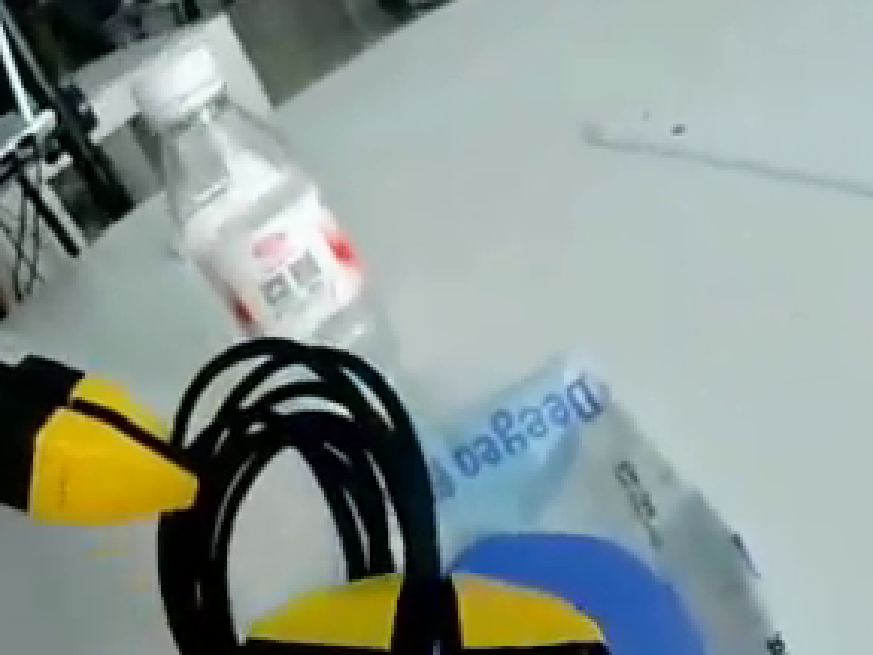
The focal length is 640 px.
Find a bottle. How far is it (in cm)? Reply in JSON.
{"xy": [256, 228], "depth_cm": 22.3}
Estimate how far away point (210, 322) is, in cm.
41.3
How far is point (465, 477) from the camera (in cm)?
23.1
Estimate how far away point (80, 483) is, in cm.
14.5
